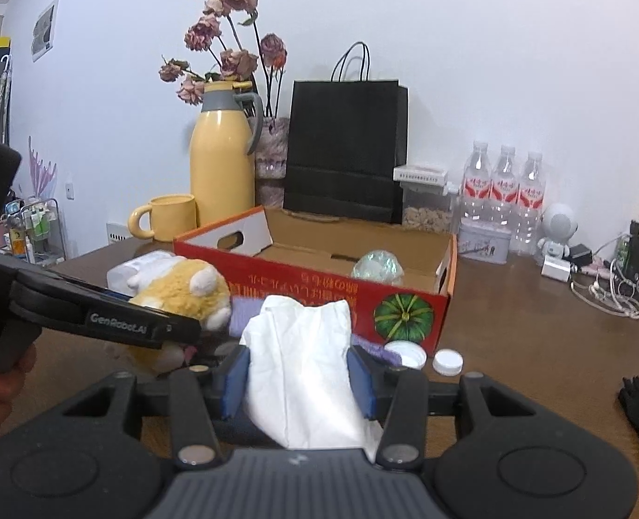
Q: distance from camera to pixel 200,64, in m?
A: 0.907 m
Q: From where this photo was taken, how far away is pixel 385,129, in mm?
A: 649 mm
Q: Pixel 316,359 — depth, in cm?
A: 12.5 cm
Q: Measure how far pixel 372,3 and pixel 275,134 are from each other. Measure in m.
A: 0.414 m
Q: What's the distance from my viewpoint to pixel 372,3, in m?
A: 0.664 m
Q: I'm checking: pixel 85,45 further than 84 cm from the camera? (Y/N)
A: Y
